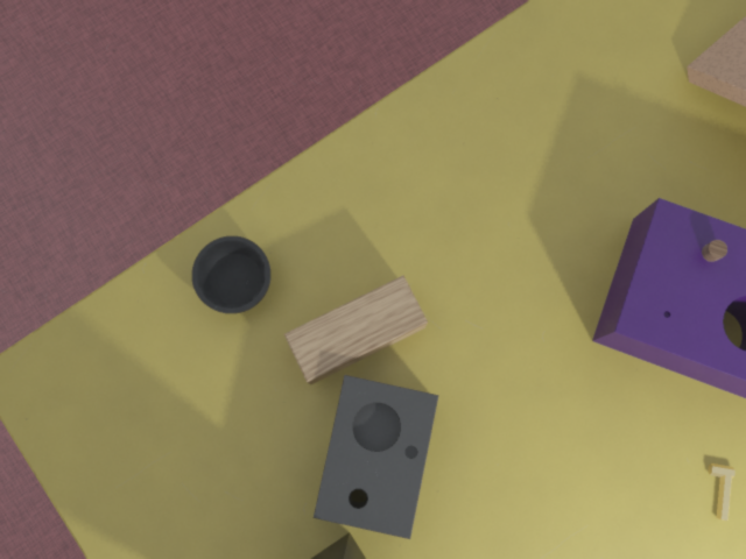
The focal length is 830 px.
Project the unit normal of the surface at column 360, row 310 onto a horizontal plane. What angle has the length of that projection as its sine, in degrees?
0

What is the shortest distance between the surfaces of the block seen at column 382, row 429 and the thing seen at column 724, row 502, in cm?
21.5

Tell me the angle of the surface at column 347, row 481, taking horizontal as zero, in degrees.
0

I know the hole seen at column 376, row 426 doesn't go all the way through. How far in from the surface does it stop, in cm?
1.4

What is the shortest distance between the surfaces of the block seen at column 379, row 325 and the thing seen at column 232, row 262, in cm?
3.4

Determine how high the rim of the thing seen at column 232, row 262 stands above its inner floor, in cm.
2.1

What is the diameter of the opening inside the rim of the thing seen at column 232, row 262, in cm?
5.3

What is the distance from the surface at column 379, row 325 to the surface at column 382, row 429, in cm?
7.6

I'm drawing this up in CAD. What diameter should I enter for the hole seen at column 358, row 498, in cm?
1.4

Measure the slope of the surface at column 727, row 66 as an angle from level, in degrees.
35

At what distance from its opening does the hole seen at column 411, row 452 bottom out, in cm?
0.5

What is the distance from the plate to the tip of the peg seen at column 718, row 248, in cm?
1.3

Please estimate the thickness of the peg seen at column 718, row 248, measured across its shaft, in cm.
1.3

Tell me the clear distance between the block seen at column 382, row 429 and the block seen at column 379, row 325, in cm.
0.8

